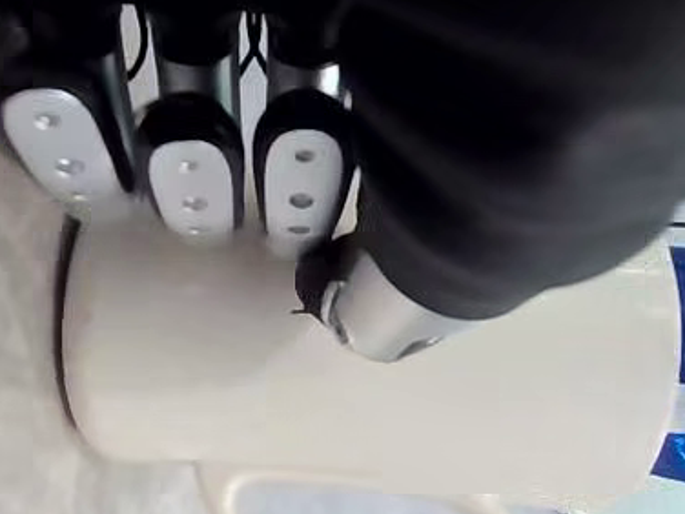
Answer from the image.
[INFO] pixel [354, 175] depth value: 10.4 cm.
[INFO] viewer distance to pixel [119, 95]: 9.3 cm.
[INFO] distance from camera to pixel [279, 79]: 10.0 cm.
